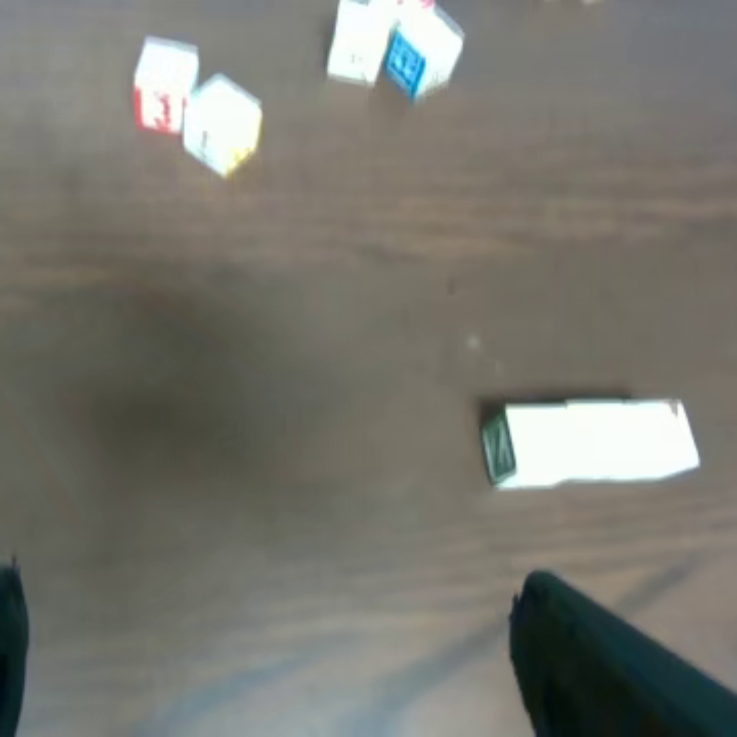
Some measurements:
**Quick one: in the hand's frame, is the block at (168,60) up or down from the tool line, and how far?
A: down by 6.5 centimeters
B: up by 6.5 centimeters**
B

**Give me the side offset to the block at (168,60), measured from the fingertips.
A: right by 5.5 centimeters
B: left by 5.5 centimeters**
B

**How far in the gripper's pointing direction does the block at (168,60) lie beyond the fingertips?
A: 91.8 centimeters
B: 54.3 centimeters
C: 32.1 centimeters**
C

